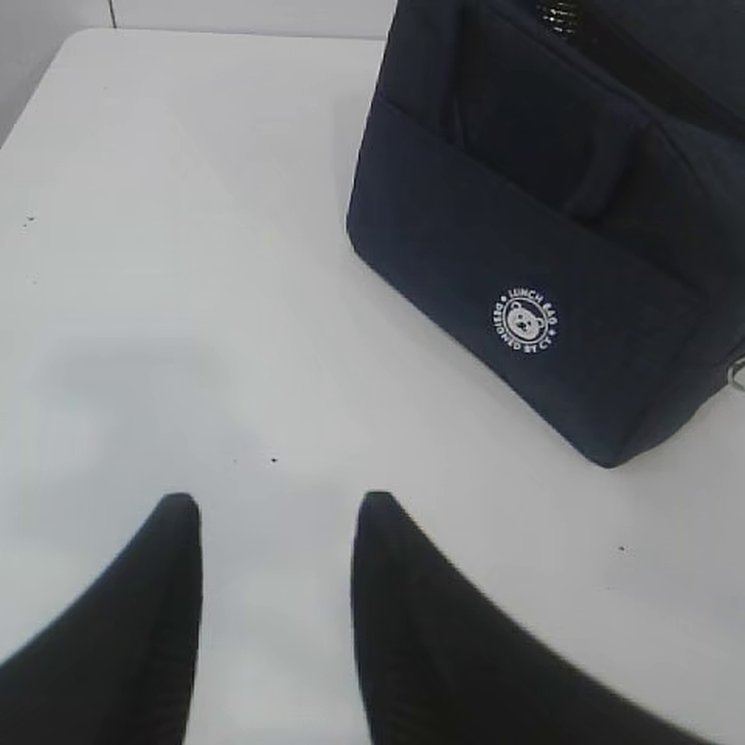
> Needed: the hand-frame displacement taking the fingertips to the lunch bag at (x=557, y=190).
right 12.1 cm, then up 1.8 cm, then forward 22.6 cm
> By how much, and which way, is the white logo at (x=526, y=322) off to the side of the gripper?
right 12.1 cm
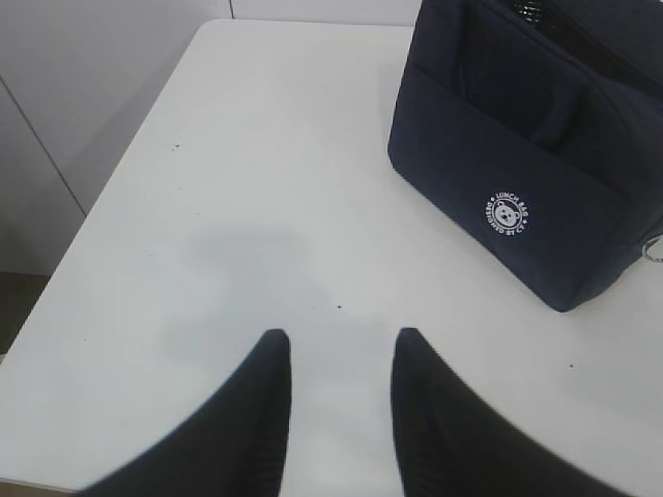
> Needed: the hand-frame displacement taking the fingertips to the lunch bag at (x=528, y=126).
right 12.1 cm, then up 1.8 cm, then forward 22.6 cm
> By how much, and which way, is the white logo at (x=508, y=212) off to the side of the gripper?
right 12.1 cm
